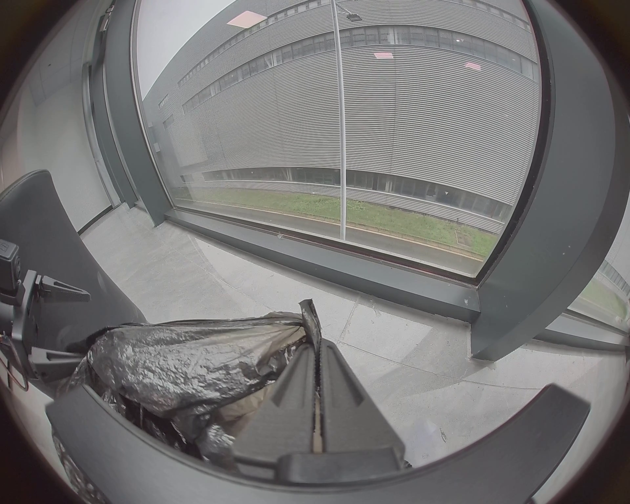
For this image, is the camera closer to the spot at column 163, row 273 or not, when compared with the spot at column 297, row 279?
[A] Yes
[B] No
[B]
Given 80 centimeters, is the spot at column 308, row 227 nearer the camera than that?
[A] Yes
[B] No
[A]
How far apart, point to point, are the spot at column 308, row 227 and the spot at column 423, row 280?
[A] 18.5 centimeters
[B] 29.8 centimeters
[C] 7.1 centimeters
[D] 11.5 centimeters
[B]
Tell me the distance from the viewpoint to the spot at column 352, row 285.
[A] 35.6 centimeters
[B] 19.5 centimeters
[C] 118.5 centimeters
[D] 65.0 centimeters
[A]
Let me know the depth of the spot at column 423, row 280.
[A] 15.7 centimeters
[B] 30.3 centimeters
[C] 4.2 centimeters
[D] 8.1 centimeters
[B]
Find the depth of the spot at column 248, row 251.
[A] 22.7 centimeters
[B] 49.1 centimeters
[B]
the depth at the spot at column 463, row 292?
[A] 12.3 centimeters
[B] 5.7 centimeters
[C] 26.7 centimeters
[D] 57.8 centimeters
[C]
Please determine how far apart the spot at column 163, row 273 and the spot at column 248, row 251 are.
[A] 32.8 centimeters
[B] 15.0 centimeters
[A]
